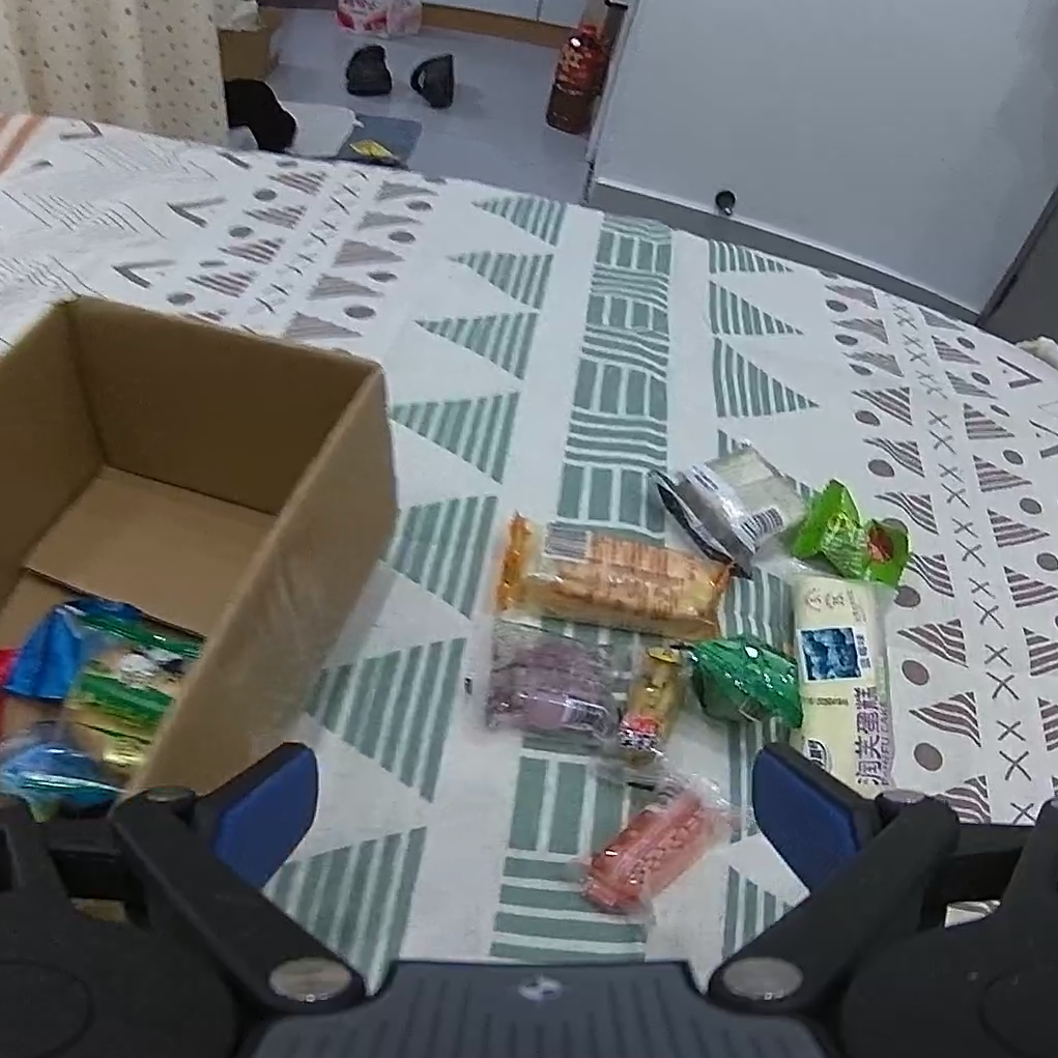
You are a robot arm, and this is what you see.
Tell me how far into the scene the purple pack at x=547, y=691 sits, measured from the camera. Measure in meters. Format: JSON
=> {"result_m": 0.289}
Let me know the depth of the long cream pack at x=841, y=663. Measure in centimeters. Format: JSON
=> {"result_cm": 32.1}
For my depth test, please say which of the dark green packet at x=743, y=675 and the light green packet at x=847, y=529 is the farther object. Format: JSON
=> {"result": "light green packet"}
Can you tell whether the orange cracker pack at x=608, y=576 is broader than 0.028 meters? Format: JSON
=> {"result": true}
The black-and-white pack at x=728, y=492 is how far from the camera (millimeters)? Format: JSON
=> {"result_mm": 362}
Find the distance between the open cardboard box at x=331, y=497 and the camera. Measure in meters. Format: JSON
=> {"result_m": 0.234}
